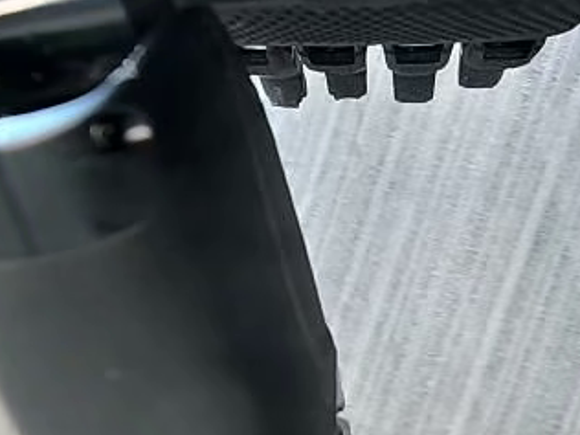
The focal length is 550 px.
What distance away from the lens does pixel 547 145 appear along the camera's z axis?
0.600 m

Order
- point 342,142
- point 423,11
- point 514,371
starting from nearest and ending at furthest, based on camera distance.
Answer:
point 423,11 < point 514,371 < point 342,142

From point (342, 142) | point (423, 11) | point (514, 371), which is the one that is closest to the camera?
point (423, 11)

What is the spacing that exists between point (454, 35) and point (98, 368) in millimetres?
67

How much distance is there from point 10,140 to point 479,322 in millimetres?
652

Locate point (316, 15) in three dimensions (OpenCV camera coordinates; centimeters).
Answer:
(0.4, -2.7, 7.4)

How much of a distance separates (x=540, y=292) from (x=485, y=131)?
0.204 m

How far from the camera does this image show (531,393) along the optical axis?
1.950ft

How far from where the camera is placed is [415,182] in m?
0.703

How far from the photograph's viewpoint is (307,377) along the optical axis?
65 millimetres

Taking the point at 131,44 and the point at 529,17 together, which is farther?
the point at 529,17

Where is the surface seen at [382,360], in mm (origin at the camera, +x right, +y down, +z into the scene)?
(119, 185, 712)

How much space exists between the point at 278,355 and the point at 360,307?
27.22 inches

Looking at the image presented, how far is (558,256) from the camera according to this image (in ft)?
1.920

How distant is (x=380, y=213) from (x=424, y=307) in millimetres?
137

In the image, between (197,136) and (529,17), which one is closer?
(197,136)

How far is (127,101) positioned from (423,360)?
2.229 feet

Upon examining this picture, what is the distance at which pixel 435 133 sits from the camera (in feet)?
2.263

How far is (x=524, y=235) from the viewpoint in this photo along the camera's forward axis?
2.004 ft

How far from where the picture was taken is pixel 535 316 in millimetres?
597

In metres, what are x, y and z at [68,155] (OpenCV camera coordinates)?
(-0.017, -0.005, 0.048)

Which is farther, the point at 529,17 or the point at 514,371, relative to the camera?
the point at 514,371

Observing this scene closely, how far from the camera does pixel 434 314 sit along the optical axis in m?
0.673
